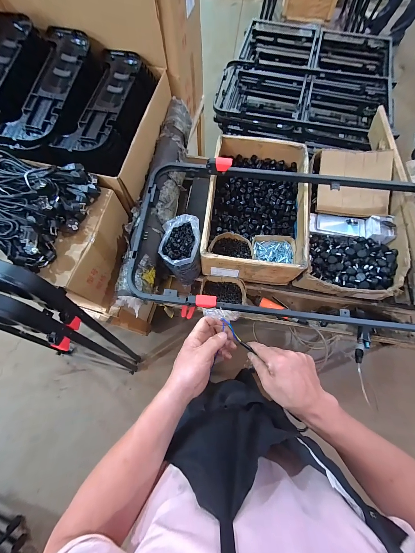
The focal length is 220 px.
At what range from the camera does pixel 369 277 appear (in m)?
0.771

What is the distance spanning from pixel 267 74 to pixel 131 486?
2188 mm

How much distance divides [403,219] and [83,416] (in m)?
1.939

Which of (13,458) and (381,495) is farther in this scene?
(13,458)

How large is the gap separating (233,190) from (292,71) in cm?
124.3

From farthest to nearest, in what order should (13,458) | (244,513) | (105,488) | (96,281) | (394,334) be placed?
1. (13,458)
2. (394,334)
3. (96,281)
4. (105,488)
5. (244,513)

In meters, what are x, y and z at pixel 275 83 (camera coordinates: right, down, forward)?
(0.480, -1.349, 1.605)

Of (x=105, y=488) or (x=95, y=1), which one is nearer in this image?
(x=105, y=488)

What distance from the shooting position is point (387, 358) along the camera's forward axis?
1314mm

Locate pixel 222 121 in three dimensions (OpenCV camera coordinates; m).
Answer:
(0.092, -0.957, 1.413)

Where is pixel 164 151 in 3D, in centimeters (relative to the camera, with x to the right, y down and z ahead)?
(-16.1, -46.8, 85.2)

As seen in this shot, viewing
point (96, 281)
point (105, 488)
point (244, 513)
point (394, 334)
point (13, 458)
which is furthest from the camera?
point (13, 458)

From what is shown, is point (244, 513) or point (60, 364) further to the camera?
point (60, 364)

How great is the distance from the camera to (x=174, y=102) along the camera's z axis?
3.019ft

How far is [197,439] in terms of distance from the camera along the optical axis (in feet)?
1.235

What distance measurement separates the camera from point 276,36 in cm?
181.1

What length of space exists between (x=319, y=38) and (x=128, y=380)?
8.845ft

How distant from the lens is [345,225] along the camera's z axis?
869mm

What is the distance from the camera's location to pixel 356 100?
159.9cm

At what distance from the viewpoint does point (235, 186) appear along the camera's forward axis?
36.24 inches

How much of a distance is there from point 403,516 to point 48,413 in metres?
1.742

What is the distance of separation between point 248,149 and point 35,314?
930mm

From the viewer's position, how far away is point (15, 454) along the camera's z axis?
4.231 ft
